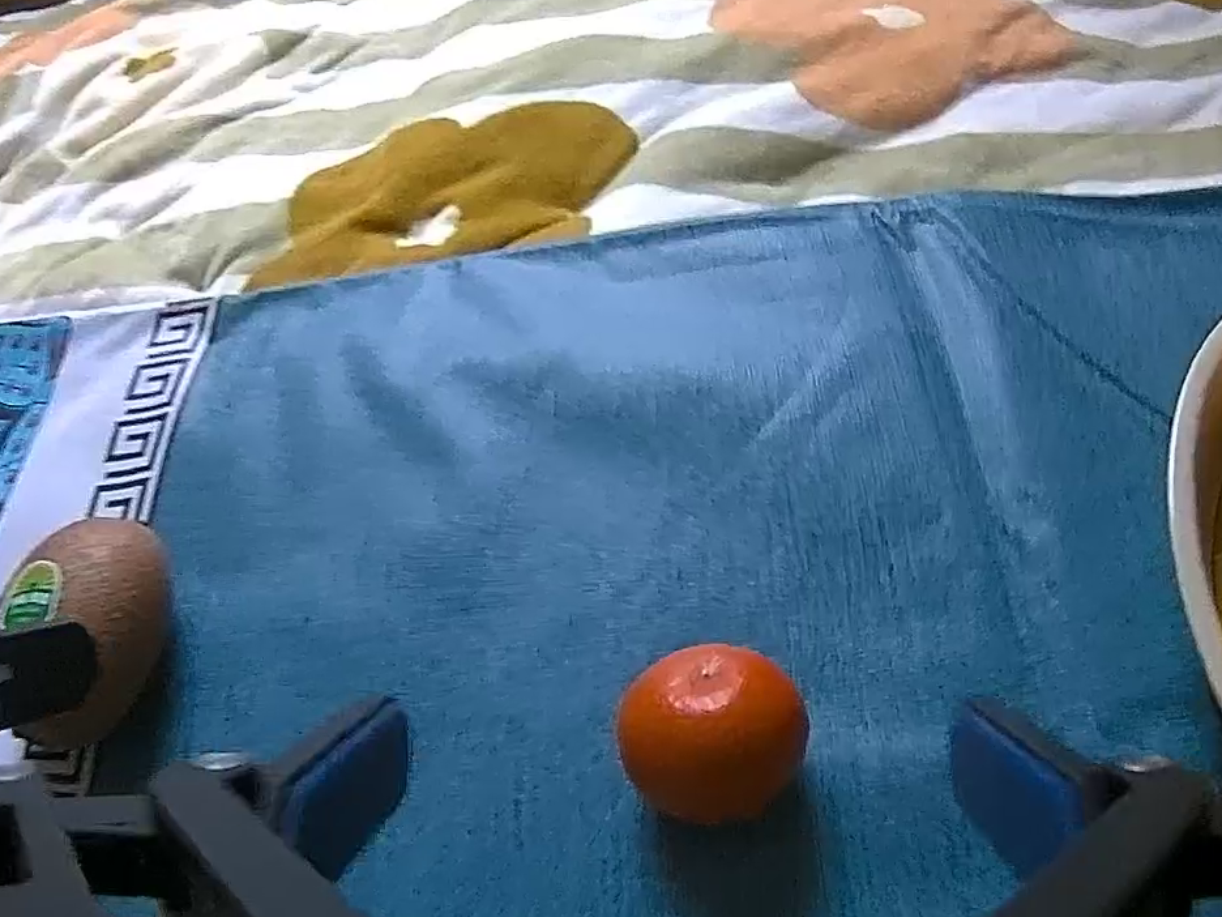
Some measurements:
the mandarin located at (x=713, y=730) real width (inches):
1.5
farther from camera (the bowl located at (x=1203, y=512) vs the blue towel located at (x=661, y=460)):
blue towel
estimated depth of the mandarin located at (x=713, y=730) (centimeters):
17.8
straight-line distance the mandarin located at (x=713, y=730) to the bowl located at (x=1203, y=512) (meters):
0.119
